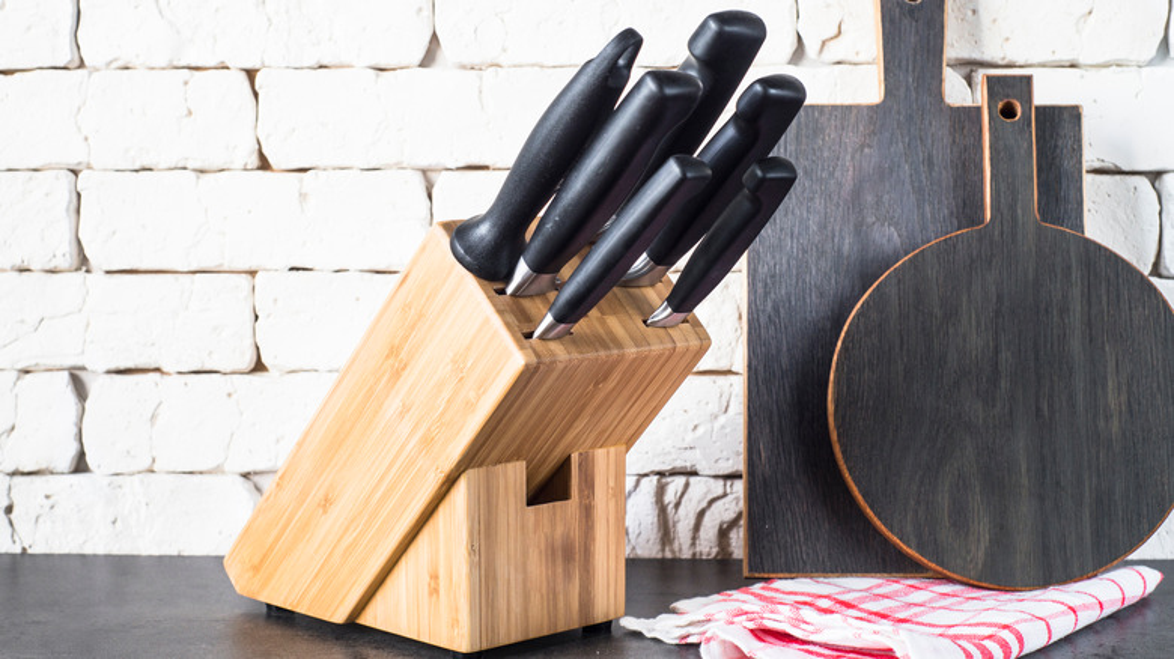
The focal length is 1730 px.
### How much distance separates the camera from the round dark cutting board located at (1009, 388), in inches? Format: JSON
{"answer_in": 43.2}

### Which lies at the greater depth: pixel (345, 566) or pixel (888, 20)? Format: JSON
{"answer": "pixel (888, 20)"}

### How far does pixel (488, 236) lie from the point of view of this shot, in inches? Format: JSON
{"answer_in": 35.1}

